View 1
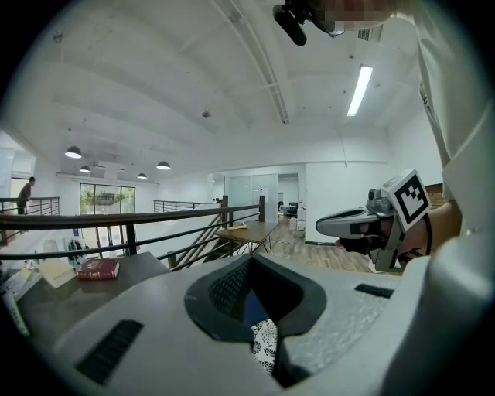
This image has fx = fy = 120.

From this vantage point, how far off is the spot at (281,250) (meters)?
2.6 meters
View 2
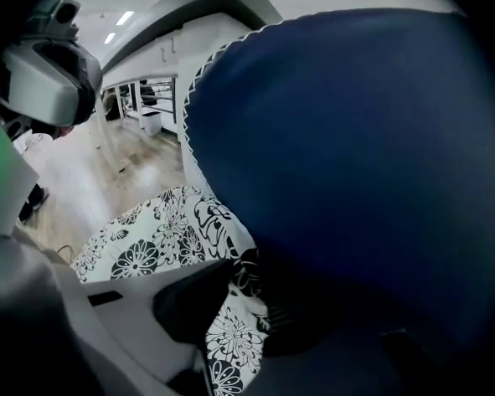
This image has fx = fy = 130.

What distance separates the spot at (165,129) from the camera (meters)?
1.4 meters
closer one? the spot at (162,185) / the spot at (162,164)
The spot at (162,185)
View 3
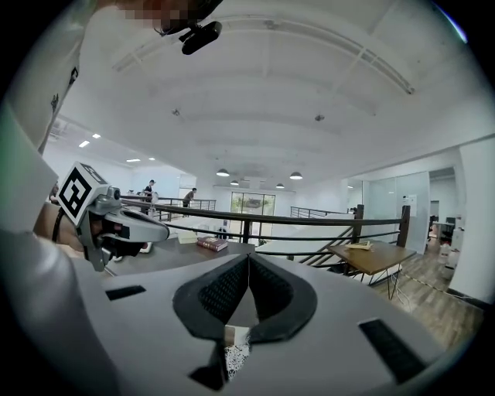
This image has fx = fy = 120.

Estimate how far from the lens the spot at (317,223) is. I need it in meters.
1.2 meters
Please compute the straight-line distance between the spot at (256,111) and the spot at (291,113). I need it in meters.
1.0 meters
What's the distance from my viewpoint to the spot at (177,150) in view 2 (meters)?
1.2 meters
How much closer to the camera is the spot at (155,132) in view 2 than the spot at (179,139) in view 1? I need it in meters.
2.8 meters
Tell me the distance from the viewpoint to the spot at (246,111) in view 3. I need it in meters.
2.9 meters
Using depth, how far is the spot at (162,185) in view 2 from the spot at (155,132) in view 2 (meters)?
1.0 meters
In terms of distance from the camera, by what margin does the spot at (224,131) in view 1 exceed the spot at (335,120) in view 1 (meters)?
1.6 meters
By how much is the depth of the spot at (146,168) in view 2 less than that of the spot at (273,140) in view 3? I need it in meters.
3.3 meters
